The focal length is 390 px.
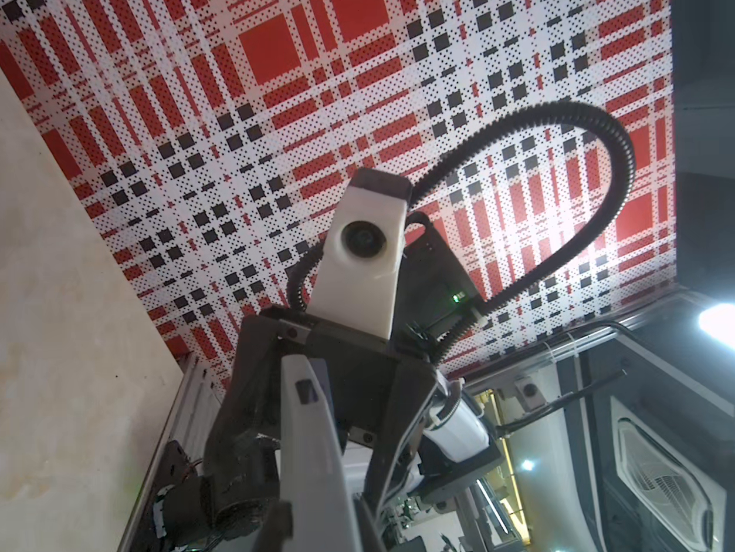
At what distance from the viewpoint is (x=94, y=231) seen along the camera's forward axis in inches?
20.50

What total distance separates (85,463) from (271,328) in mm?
316

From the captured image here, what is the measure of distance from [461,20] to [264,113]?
1.040ft

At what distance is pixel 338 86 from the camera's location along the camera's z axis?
61.3cm

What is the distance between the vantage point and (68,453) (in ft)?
1.111

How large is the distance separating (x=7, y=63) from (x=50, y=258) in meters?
0.307

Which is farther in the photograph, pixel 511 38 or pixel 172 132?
pixel 511 38

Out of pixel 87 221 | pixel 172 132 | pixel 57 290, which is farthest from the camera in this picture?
pixel 172 132

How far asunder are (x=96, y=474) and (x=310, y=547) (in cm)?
42.8

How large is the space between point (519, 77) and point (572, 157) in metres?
0.162

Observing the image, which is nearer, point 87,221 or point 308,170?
point 87,221

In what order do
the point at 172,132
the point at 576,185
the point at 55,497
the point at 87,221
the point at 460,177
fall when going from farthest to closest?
the point at 576,185
the point at 460,177
the point at 172,132
the point at 87,221
the point at 55,497

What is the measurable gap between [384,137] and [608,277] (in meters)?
0.511

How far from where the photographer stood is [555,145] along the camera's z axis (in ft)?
2.374

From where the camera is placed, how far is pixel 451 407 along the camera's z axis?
39.7 centimetres

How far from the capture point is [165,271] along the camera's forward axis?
0.639m

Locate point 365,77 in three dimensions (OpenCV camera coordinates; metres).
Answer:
(-0.007, -0.278, 0.619)

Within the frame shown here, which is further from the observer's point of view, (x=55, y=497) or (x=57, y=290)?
(x=57, y=290)

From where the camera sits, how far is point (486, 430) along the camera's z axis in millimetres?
481

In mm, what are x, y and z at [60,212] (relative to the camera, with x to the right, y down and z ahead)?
(-394, -77, 462)

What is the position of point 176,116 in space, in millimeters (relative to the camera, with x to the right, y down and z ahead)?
(-288, -223, 573)

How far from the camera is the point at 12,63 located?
0.504m

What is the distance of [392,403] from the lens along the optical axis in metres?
0.185
